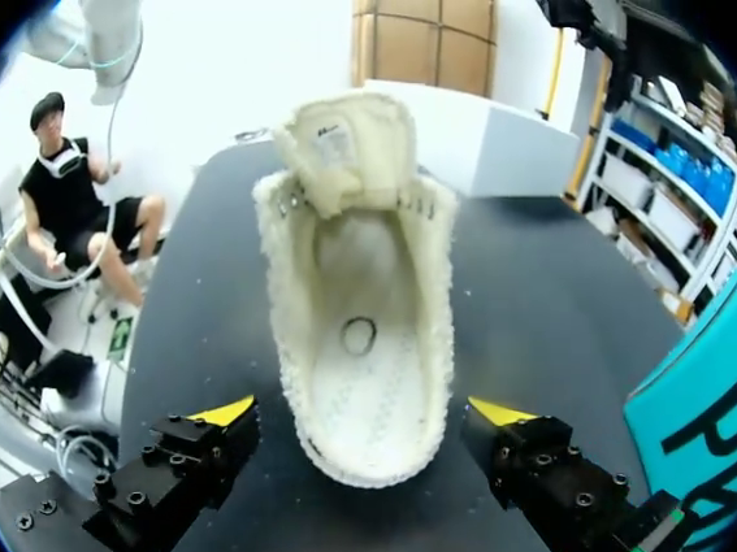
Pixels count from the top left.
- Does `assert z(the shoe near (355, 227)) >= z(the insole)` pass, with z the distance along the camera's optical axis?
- Yes
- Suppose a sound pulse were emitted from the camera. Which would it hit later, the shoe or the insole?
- The shoe
